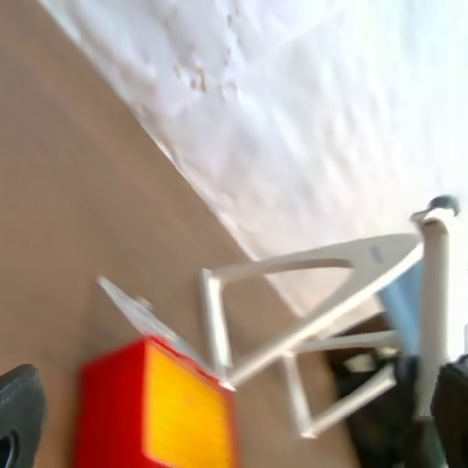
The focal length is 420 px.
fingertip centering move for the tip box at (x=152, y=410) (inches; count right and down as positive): [-2.2, 5.6]
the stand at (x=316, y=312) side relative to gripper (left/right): right
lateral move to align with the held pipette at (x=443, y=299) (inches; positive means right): 4.5
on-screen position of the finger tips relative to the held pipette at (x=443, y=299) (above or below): below
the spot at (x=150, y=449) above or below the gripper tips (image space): below
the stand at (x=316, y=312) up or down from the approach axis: down
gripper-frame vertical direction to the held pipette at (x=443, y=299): down
